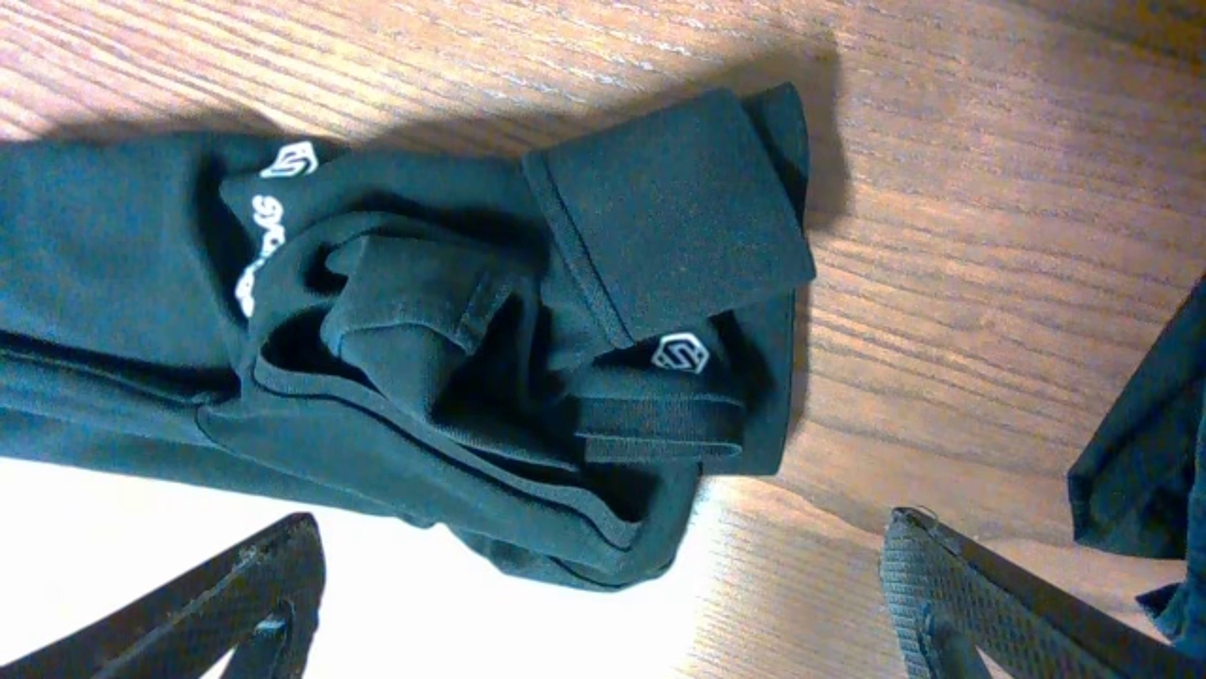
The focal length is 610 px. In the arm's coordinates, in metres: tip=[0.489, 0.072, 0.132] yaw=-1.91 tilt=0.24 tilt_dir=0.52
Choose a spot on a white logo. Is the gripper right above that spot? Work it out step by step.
White logo: pixel (681, 355)
Spot straight below the gripper: (664, 347)
Gap right in the image ≈ 0.005 m
Gap up in the image ≈ -0.003 m
Image right, in the arm's axes = (cos(yaw), sin(yaw)) = (cos(-1.91), sin(-1.91)) = (-0.333, -0.943)
Image up, in the arm's axes = (-sin(yaw), cos(yaw)) = (0.943, -0.333)
Move = gap right × image right + gap up × image up = 0.005 × (-0.333, -0.943) + (-0.003) × (0.943, -0.333) = (-0.004, -0.004) m
Goal = tip + move = (0.489, 0.072) + (-0.004, -0.004) = (0.485, 0.068) m
Length of the move = √((-0.004)² + (-0.004)²) = 0.006 m
Lined up (within 0.02 m)? 0.006 < 0.02, so yes
